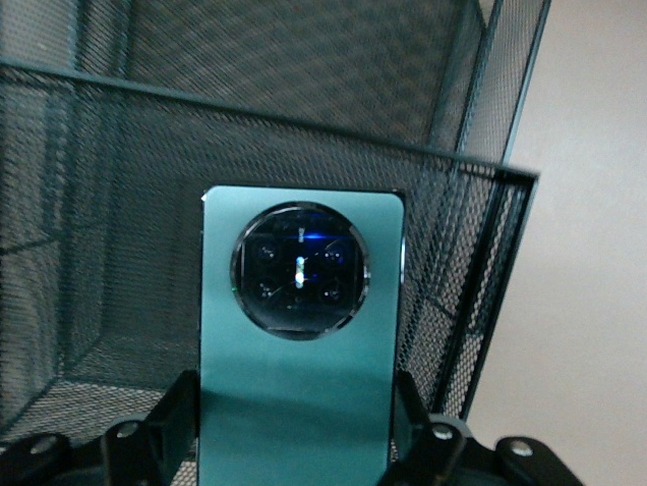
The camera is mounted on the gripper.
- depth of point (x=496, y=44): 23.5 centimeters
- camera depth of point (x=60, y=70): 15.4 centimeters
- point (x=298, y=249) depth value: 13.3 centimeters
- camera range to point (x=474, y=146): 23.9 centimeters
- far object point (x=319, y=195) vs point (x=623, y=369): Point (x=623, y=369)
